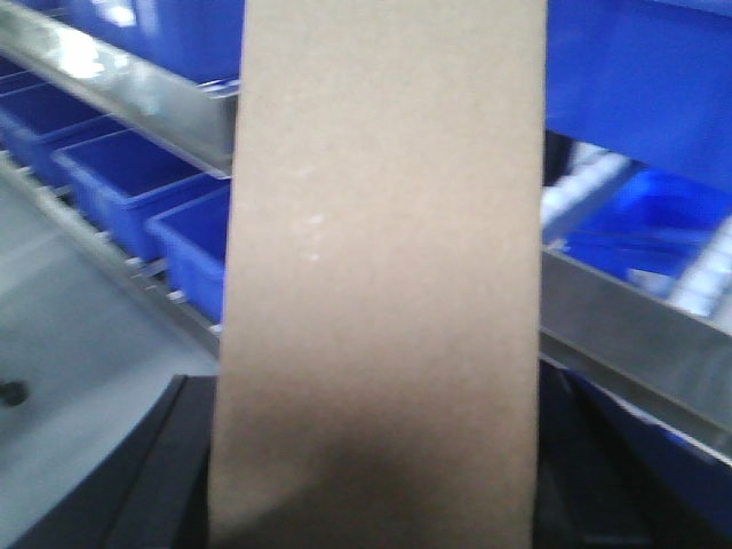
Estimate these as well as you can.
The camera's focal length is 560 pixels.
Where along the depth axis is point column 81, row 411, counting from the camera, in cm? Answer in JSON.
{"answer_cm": 141.0}
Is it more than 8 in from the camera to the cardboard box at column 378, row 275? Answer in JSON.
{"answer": false}
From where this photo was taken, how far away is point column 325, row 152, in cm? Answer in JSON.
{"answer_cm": 8.7}
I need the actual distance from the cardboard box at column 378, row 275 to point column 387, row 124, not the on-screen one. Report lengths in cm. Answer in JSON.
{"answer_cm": 2.3}
